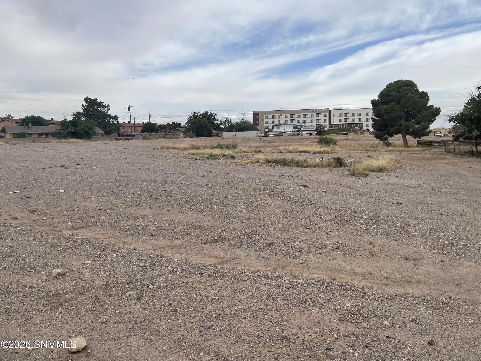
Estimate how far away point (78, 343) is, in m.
2.668
